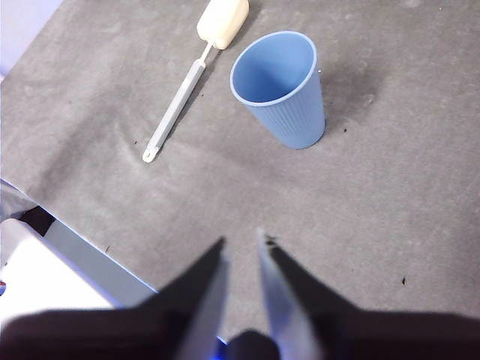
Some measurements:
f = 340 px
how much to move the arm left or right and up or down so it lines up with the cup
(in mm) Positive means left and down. [-31, -45]
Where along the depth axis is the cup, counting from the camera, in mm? 359
